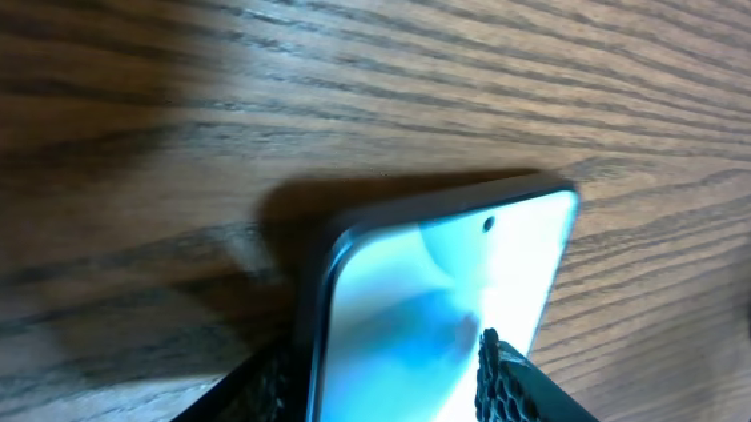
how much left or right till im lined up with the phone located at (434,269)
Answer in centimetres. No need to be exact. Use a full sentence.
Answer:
Relative to the jaws, the side-to-side position of the phone located at (434,269) is 1 cm right.
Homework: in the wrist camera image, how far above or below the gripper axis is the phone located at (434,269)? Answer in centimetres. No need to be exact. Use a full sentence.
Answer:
For the arm to point straight at the phone located at (434,269), its up/down shift in the gripper's own frame is 2 cm up.
